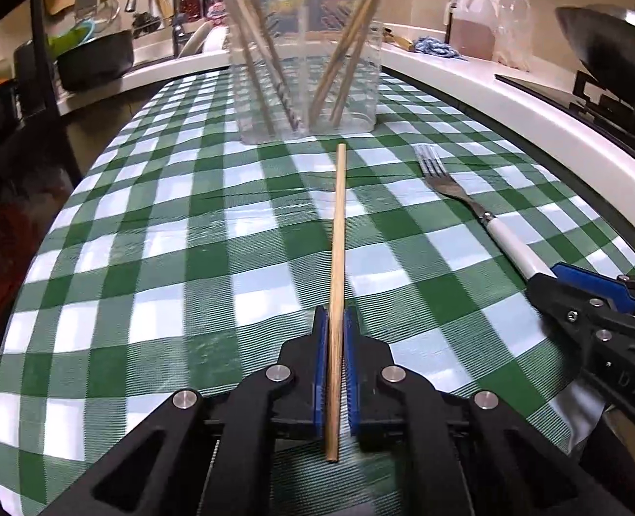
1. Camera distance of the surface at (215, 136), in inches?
11
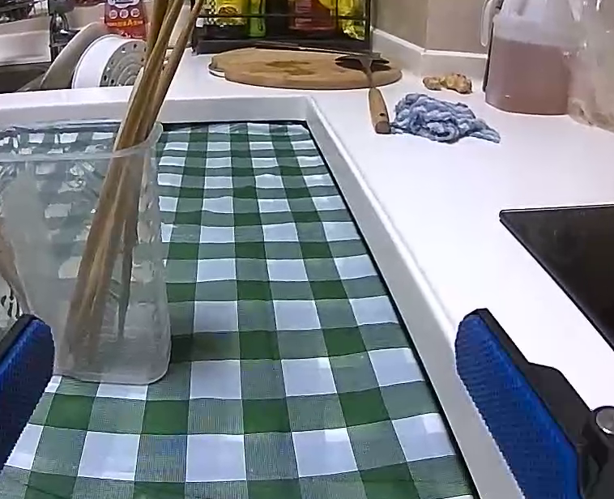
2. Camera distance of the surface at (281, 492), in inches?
9
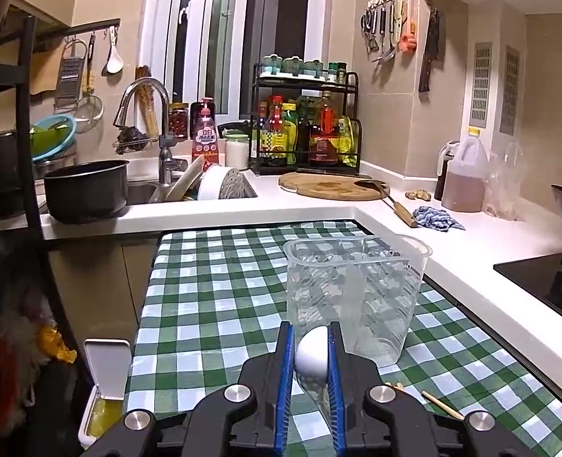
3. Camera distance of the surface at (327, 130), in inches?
45
